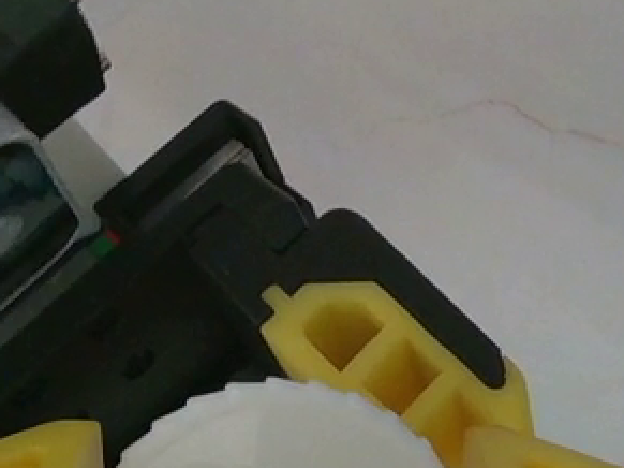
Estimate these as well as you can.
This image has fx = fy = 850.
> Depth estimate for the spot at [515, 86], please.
About 0.434 m.
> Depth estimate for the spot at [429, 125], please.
About 0.447 m.
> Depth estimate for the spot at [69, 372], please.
About 0.141 m.
